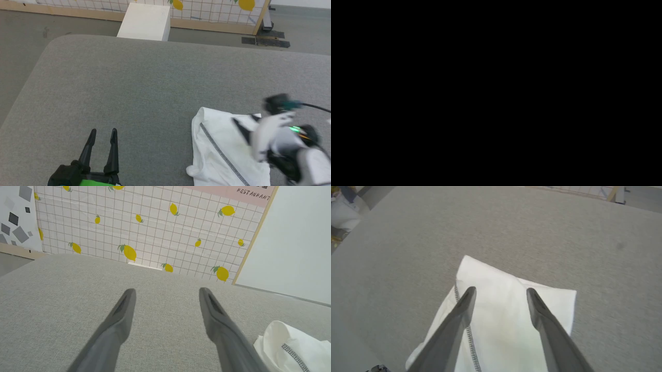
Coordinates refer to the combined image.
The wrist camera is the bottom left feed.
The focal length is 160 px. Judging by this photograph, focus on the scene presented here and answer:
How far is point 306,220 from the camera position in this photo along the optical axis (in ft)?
3.302

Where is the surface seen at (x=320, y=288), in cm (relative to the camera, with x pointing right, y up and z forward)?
(118.1, -7.4, 121.1)

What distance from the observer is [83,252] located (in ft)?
3.375

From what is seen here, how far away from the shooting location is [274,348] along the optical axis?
254 millimetres

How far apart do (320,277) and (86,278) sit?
60.58 inches

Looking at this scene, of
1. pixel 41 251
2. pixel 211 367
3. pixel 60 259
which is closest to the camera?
pixel 211 367

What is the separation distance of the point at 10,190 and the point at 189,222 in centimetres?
104.5

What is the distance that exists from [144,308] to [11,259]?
50.26 inches

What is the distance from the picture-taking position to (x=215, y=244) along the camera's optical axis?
0.950 meters

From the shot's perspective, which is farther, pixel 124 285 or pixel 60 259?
pixel 60 259

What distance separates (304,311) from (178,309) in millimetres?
387

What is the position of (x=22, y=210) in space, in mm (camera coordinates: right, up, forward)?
(-859, 414, 926)

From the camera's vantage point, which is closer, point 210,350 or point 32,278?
point 210,350

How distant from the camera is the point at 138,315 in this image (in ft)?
0.985

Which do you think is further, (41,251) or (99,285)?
(41,251)

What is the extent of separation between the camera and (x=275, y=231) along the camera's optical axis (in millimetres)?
1048

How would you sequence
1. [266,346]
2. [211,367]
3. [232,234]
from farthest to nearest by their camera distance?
[232,234], [266,346], [211,367]

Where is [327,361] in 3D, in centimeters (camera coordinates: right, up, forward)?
(24.4, -12.5, 23.2)

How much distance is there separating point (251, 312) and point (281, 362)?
0.153 meters

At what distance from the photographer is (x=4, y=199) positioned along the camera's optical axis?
35.38 inches

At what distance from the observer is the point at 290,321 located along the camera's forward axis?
1.243 ft

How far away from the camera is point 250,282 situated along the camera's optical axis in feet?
4.026

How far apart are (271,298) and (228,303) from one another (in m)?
0.184
